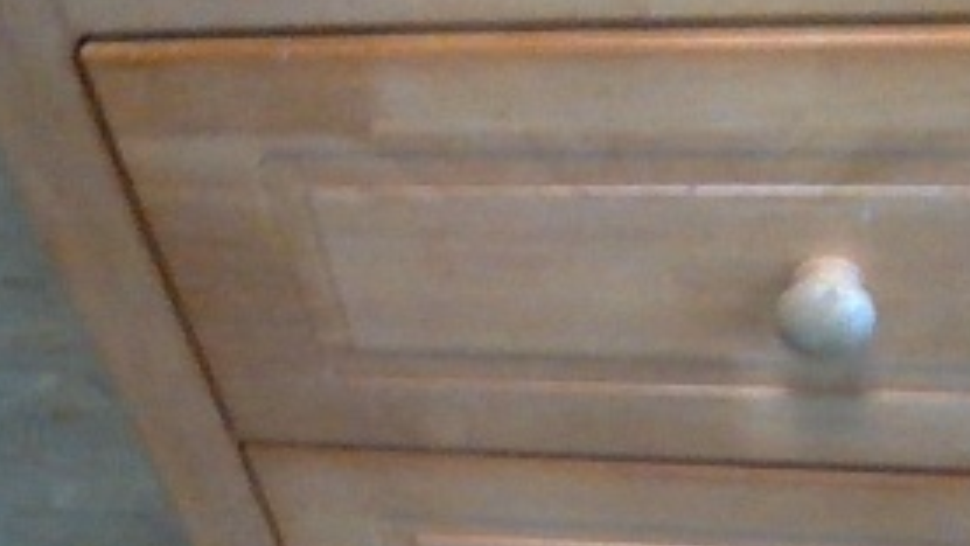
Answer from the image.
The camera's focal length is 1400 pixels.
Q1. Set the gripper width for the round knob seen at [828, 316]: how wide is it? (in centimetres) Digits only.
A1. 2.4

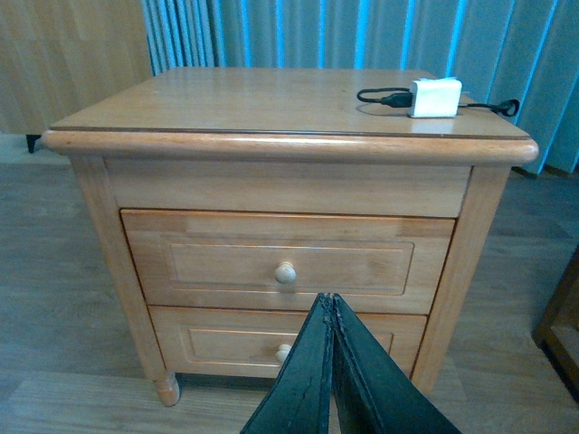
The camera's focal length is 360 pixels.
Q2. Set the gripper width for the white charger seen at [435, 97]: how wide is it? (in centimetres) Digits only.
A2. 5.1

